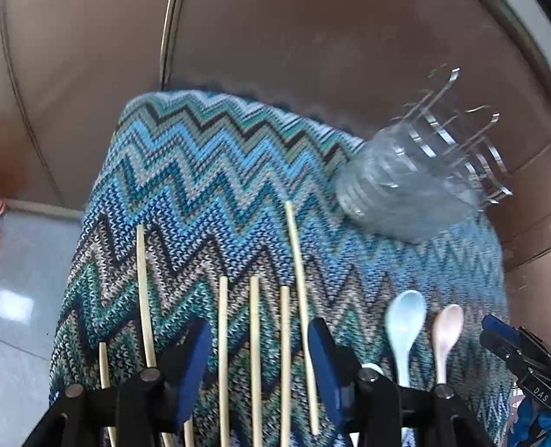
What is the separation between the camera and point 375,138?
0.22 metres

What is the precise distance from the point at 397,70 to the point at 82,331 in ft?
1.24

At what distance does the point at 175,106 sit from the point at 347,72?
19.2cm

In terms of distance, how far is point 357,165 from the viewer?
0.764ft

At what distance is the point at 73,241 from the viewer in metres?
0.55

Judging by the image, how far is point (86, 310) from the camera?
0.432 feet

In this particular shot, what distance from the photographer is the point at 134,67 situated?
246 millimetres

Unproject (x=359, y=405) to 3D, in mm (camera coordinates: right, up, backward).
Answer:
(26, -53, -63)

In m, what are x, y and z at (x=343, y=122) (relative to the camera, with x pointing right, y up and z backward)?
(0.090, 0.136, -0.331)

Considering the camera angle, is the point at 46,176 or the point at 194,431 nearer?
the point at 194,431

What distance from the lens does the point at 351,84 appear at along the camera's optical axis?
0.28m

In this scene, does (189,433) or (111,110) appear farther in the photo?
(111,110)

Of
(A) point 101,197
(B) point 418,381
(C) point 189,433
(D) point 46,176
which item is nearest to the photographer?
(C) point 189,433

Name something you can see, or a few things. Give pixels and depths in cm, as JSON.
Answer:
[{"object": "zigzag-cloth bench", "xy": [186, 171], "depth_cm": 21.4}]

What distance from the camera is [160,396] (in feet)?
0.20

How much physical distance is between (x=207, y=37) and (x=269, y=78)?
0.09 m

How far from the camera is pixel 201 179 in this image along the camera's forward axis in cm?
21.7

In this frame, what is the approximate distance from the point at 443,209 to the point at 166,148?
0.834 ft
